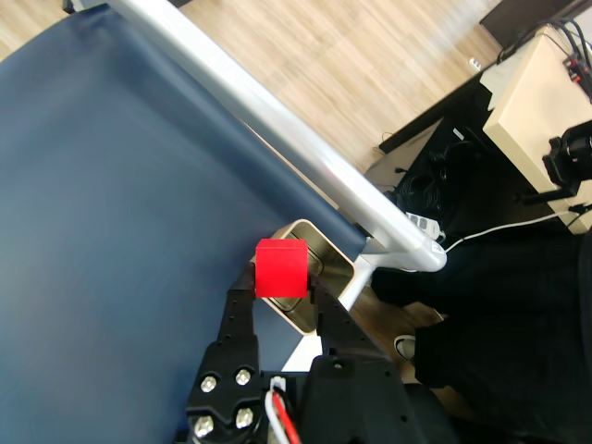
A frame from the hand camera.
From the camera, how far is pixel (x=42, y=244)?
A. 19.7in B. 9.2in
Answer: B
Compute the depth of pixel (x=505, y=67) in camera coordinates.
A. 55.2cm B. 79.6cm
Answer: A
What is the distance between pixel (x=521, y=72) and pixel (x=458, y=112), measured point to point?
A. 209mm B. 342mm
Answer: A
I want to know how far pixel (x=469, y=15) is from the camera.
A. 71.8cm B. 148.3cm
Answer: B
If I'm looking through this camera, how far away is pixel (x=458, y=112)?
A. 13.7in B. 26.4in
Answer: B
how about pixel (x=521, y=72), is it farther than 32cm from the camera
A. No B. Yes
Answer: B
